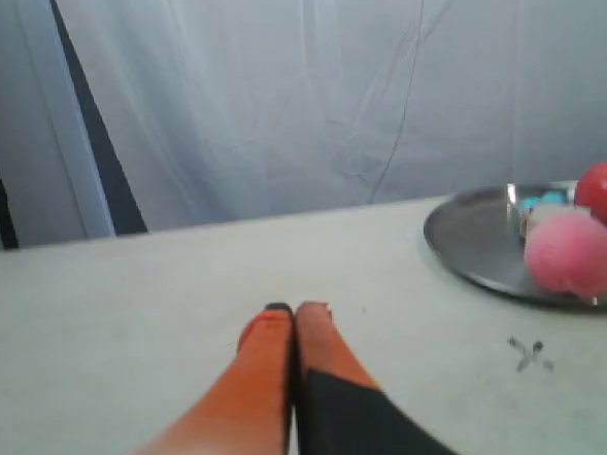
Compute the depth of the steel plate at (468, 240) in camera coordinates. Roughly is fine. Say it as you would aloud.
sixty centimetres
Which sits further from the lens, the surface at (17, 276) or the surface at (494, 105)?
the surface at (494, 105)
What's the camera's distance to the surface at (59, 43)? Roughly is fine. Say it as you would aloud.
seventy-eight centimetres
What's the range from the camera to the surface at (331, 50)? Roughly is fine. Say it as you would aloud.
seventy-seven centimetres
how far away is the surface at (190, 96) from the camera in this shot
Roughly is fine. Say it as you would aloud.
eighty-one centimetres
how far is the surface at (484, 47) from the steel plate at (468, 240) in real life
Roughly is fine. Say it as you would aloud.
thirty-four centimetres
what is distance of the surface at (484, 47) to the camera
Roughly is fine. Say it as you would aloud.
seventy-seven centimetres
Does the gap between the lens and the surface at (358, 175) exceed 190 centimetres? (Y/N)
N
